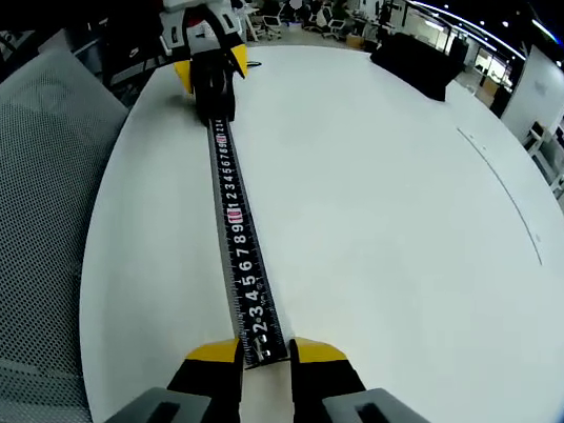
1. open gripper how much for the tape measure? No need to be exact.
0.03 meters.
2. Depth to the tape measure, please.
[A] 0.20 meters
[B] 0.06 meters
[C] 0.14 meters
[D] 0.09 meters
[C] 0.14 meters
